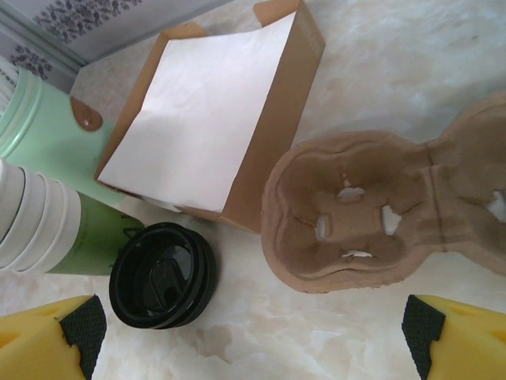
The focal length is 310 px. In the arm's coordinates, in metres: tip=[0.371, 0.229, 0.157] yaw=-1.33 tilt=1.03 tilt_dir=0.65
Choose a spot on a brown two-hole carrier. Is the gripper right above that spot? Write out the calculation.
Brown two-hole carrier: pixel (371, 253)
Spot straight below the gripper: (374, 328)
Gap right in the image ≈ 0.007 m
Gap up in the image ≈ 0.048 m
Image right, in the arm's axes = (cos(yaw), sin(yaw)) = (cos(-1.33), sin(-1.33)) = (0.238, -0.971)
Image up, in the arm's axes = (-sin(yaw), cos(yaw)) = (0.971, 0.238)
Move = gap right × image right + gap up × image up = 0.007 × (0.238, -0.971) + 0.048 × (0.971, 0.238) = (0.048, 0.005) m
Target = tip + move = (0.371, 0.229) + (0.048, 0.005) = (0.419, 0.234) m
Distance to move = √(0.048² + 0.005²) = 0.048 m
Lined up (within 0.02 m)? 0.048 ≥ 0.02, so no
